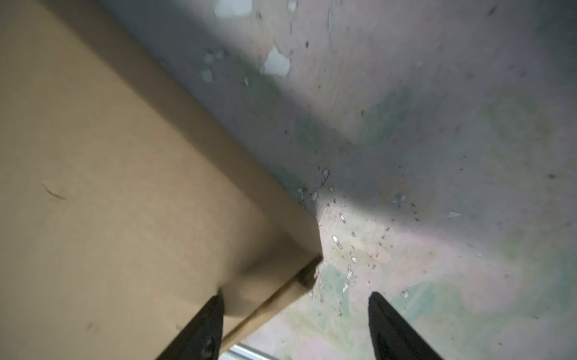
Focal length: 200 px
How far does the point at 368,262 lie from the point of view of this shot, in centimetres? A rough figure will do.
It's roughly 14 cm from the lens.

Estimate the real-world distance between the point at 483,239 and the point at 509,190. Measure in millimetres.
Looks like 30 mm.

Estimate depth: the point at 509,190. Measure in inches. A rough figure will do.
4 in, roughly.

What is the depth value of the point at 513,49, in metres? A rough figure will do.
That's 0.09 m.

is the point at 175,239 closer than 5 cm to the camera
No.

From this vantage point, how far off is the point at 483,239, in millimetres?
About 120 mm.

